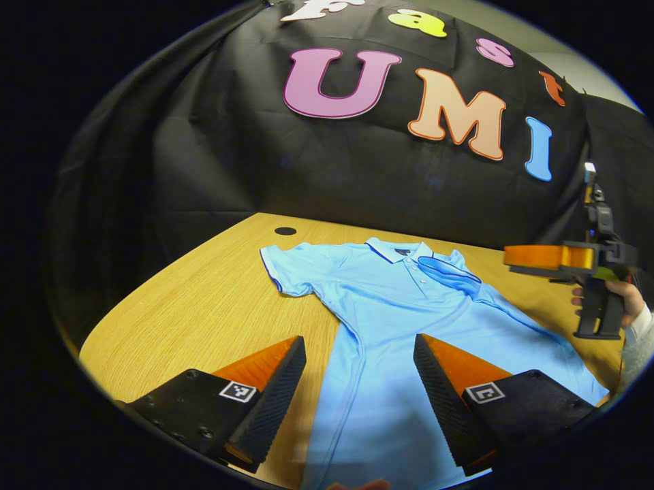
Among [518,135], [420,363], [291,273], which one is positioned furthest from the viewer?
[518,135]

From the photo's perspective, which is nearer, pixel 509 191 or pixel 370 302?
pixel 370 302

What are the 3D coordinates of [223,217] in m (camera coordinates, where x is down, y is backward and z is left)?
(-0.098, -0.627, 0.330)

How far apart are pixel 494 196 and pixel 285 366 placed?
0.730 m

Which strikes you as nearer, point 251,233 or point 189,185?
point 251,233

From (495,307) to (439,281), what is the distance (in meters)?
0.117

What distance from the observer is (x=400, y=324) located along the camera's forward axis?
0.238m

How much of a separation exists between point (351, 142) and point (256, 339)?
0.549 m

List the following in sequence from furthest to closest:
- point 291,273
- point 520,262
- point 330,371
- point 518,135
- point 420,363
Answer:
point 518,135
point 291,273
point 520,262
point 330,371
point 420,363

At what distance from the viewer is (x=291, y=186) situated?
1.962 feet

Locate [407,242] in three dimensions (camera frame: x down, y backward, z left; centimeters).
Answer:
(-0.8, -55.3, -21.3)

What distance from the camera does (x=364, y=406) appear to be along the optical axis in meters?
0.132

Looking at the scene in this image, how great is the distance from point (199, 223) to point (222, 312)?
0.504m

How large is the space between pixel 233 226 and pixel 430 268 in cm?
46.1

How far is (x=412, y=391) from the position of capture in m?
0.143

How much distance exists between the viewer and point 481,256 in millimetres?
487

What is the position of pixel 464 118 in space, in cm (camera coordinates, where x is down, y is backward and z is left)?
(-42.8, -43.6, -37.4)

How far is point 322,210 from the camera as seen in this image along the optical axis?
61.9 cm

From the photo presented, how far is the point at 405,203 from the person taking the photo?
0.577 metres

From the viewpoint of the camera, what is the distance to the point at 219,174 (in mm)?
576

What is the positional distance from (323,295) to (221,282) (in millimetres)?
153

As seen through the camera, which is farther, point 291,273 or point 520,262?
point 291,273

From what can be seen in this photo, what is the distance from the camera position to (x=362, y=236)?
0.551 meters
